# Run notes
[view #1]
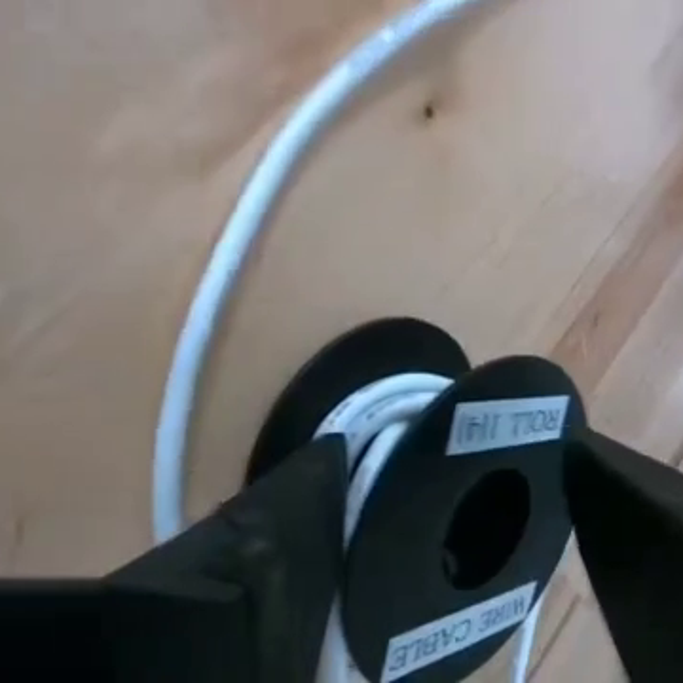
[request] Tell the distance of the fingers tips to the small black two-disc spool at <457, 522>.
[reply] 17 millimeters
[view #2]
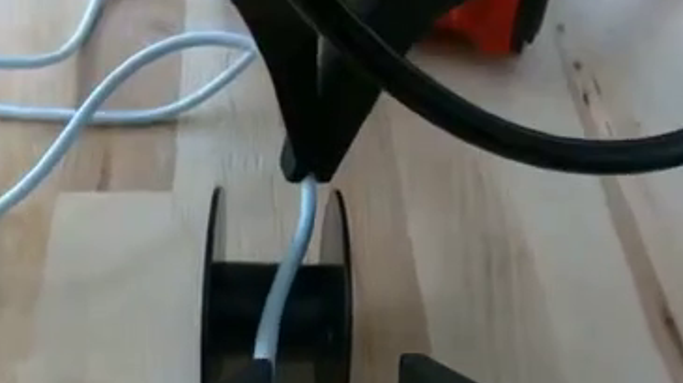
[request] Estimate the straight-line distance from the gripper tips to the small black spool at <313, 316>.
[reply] 50 millimeters
